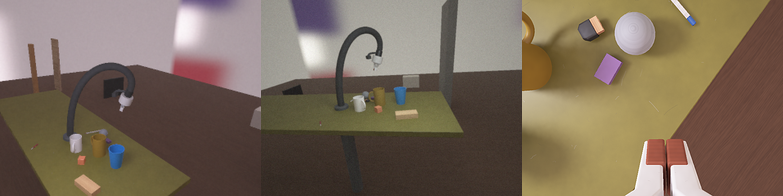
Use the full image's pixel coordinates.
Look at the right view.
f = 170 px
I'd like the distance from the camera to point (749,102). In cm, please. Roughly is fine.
102 cm
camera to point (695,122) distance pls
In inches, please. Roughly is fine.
40 in
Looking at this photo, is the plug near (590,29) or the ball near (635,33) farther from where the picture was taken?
the plug
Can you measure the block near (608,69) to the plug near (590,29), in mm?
63 mm
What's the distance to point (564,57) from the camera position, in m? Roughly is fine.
0.28 m
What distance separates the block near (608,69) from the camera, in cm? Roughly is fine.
26 cm
